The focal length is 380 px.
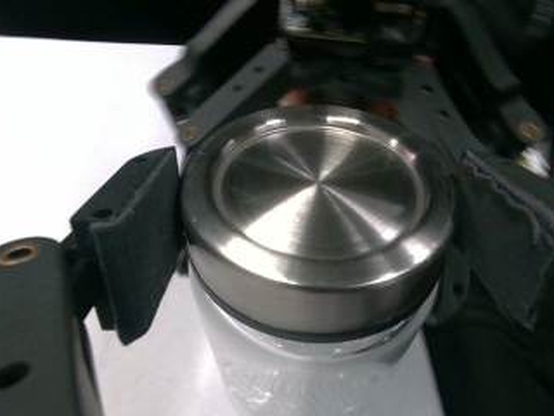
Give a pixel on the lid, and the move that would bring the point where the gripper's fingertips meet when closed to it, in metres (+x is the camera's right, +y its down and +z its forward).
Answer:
[317, 189], offset (0.000, 0.000, -0.014)

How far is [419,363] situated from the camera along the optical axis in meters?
0.234

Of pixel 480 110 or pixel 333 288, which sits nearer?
pixel 333 288

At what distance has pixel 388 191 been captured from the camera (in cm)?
9.2

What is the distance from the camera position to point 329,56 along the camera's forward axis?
0.451ft

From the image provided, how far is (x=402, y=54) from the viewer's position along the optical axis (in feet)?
0.430

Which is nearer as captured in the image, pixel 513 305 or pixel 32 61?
pixel 513 305

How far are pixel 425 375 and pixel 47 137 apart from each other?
38.0 cm

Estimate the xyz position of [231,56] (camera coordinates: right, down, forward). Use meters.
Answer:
(-0.018, -0.059, 0.146)

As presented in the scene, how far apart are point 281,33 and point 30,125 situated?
0.341 meters

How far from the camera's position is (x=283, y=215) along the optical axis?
89 mm

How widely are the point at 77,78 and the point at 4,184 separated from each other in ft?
0.532

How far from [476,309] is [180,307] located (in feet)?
0.668

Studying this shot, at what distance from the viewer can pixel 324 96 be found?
14.7 cm

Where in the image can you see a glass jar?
[309, 371]

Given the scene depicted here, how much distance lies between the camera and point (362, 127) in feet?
0.349

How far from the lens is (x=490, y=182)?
0.086 m

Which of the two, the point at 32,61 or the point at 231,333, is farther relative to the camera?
the point at 32,61

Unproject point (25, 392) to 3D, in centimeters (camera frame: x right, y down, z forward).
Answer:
(-3.1, 2.2, 4.7)
